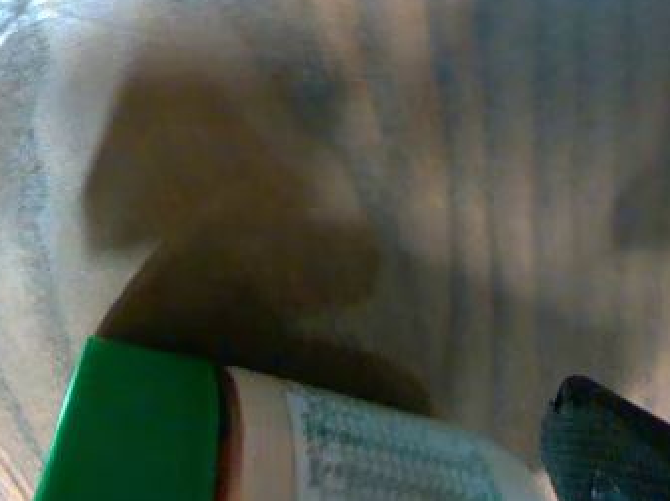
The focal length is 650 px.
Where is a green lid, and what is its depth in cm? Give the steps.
Location: (131, 462)
Opposite edges: (55, 437), (215, 472)
Size in pixels = √((215 - 55)² + (472 - 437)²) = 164 px
Real size ≈ 2.5 cm
Depth = focal length · real size / size in pixels = 650 · 2.5 / 164 = 9.9 cm
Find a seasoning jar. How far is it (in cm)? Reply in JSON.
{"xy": [207, 452], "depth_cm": 9.5}
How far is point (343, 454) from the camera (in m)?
0.099
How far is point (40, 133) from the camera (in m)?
0.106
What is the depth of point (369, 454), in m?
0.101
